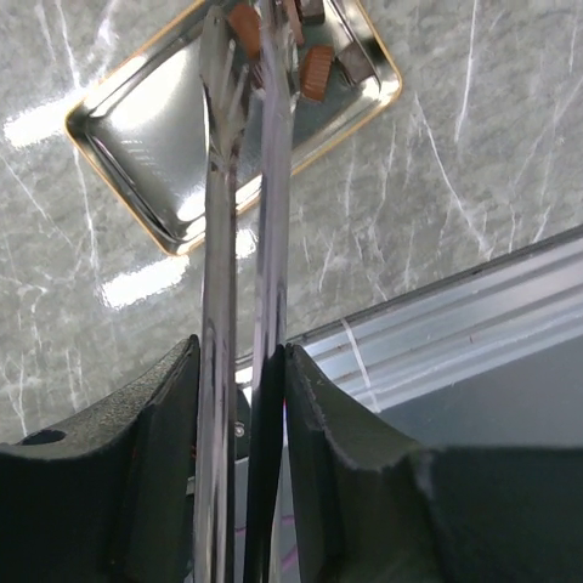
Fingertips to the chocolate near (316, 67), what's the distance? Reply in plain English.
Measured from the fingertips, the chocolate near (316, 67) is 237 mm away.
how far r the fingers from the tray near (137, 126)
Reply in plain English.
The distance from the fingertips to the tray near (137, 126) is 249 mm.
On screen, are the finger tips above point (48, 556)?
Yes.
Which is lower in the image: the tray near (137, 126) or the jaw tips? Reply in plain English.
In the image, the jaw tips appear lower than the tray near (137, 126).
